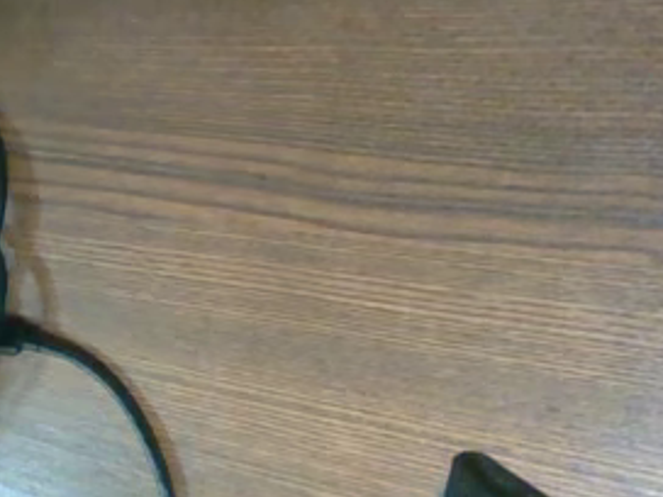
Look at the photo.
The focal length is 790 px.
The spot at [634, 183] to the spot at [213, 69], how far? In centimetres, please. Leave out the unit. 15.8
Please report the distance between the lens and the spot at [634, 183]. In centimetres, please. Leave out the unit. 28.4
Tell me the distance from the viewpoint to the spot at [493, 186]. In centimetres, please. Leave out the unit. 29.5
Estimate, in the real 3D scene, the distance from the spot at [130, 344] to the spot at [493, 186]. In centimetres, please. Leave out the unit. 16.1
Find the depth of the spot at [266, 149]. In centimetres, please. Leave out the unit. 31.5
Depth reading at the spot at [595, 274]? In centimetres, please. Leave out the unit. 28.9
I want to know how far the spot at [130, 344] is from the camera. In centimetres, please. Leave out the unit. 33.7
